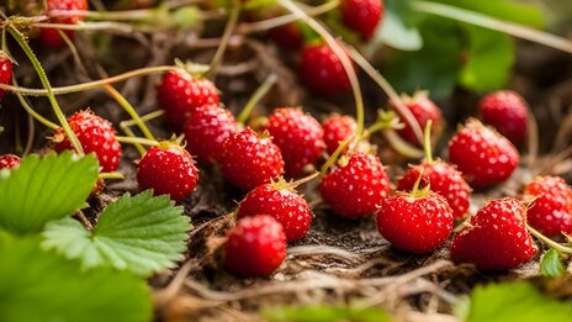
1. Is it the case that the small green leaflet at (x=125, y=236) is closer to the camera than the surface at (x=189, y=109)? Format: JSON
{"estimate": true}
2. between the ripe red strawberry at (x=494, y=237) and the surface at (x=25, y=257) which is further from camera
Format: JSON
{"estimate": "ripe red strawberry at (x=494, y=237)"}
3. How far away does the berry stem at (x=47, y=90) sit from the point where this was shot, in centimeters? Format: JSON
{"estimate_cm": 26.0}
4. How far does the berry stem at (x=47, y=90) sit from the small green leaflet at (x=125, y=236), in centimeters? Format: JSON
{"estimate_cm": 3.9}
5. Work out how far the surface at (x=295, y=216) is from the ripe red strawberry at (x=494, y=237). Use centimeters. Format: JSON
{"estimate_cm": 4.2}
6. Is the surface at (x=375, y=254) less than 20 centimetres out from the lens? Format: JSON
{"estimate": false}
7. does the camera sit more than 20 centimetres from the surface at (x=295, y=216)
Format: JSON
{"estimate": true}
